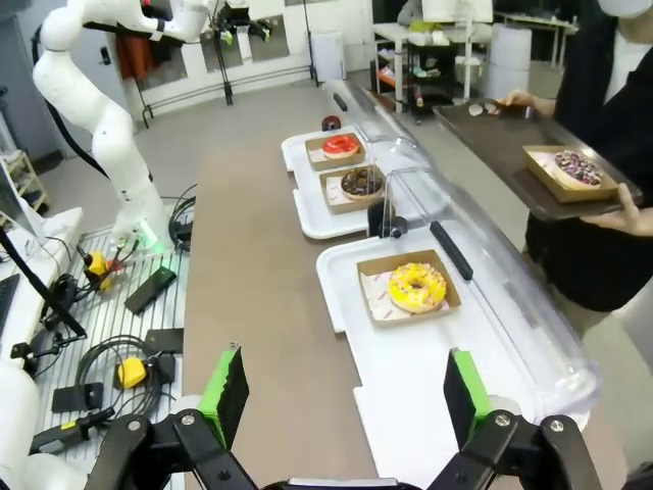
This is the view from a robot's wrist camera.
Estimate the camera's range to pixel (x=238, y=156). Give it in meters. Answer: ~1.04 m
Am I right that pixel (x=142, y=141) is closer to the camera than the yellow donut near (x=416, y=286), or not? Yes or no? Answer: no
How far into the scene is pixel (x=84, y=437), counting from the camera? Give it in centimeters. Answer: ~56 cm
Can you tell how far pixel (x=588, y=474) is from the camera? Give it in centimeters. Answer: ~7 cm
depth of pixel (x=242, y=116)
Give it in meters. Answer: ~3.32 m
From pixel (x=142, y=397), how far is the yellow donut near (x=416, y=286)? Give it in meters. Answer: ~0.59 m
